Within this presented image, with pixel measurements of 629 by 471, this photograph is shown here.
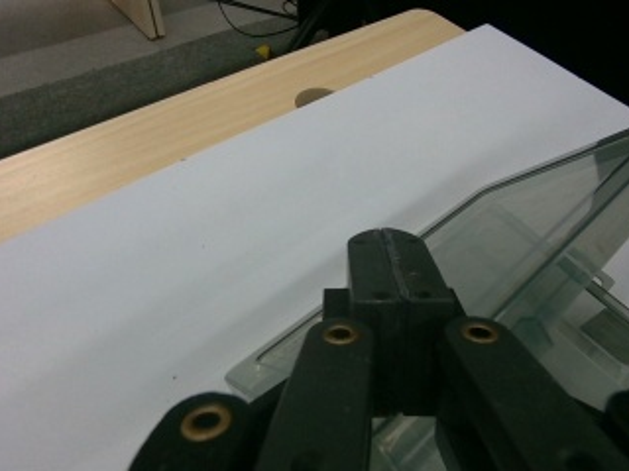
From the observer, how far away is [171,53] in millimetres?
1482

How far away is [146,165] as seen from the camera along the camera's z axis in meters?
0.354

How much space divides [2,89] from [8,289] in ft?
4.438

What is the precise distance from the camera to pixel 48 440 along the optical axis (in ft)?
0.715

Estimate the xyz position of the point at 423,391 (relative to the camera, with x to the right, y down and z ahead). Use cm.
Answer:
(2.1, 2.9, 7.9)

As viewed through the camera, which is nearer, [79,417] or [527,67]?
[79,417]

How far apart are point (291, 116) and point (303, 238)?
0.126m

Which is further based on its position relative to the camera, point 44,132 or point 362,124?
point 44,132

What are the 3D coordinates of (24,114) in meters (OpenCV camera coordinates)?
(-0.810, -0.340, 1.257)

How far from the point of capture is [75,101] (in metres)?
1.311

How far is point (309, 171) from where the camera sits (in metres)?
0.333

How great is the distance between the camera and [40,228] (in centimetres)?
28.8

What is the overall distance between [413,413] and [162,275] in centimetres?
22.6

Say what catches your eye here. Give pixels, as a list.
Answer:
- clear grey plastic compartment box (559,256)

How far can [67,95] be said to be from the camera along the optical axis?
1321mm

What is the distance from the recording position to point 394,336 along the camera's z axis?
7.8cm

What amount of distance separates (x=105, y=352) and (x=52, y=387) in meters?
0.029

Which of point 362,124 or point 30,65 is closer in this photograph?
point 362,124
